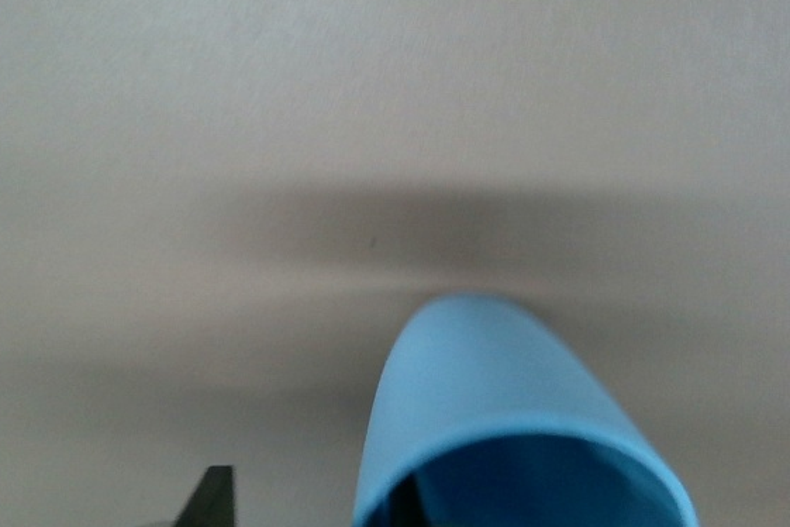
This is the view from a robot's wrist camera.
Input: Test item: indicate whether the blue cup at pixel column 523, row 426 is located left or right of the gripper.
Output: In this image, the blue cup at pixel column 523, row 426 sits on the gripper's right.
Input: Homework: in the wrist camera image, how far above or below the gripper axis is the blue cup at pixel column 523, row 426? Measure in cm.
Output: In the eye-in-hand camera, the up/down gap between the gripper's aim and the blue cup at pixel column 523, row 426 is 3.4cm up.
